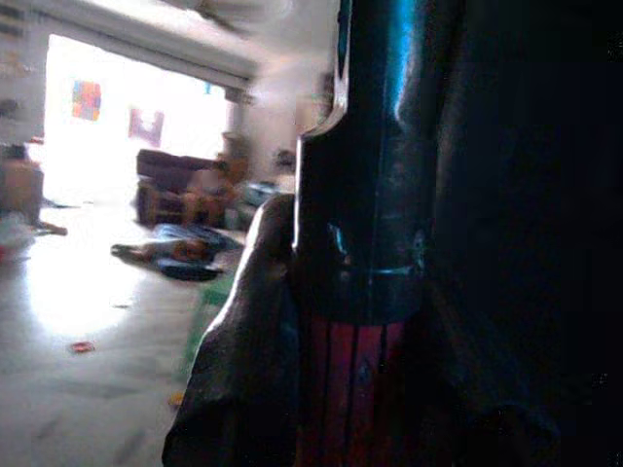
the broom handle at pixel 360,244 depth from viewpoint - 5.9 cm
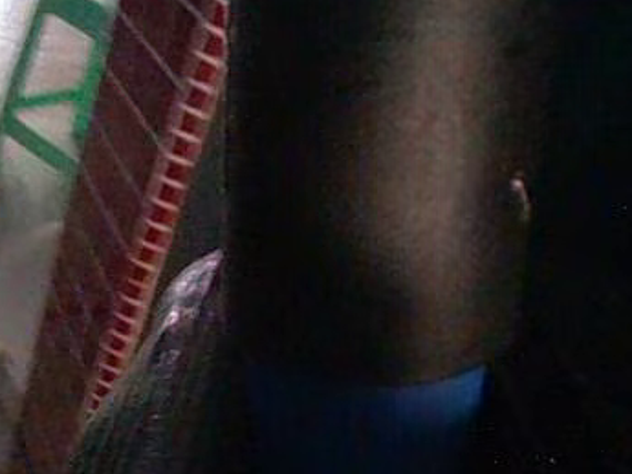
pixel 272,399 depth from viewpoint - 6.3 cm
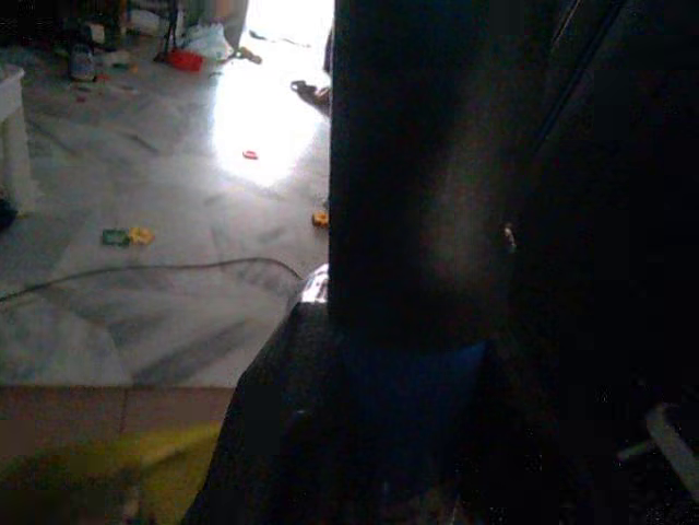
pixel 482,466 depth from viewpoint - 6.6 cm
